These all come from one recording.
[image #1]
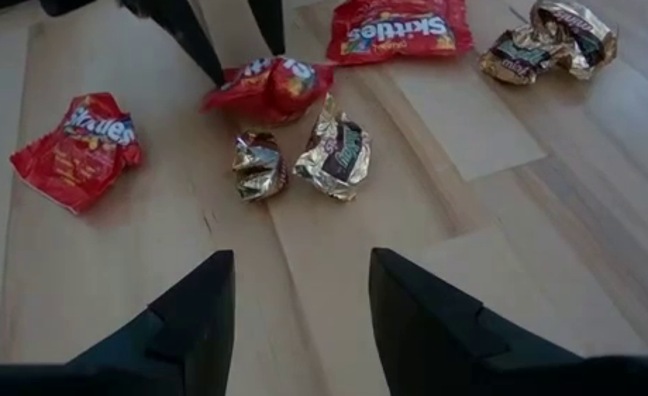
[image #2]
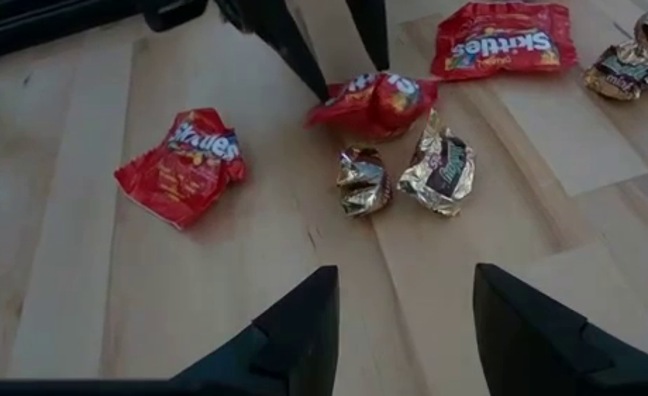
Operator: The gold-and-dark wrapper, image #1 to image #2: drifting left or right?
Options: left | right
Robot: right
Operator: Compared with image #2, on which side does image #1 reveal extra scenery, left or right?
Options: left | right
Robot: right
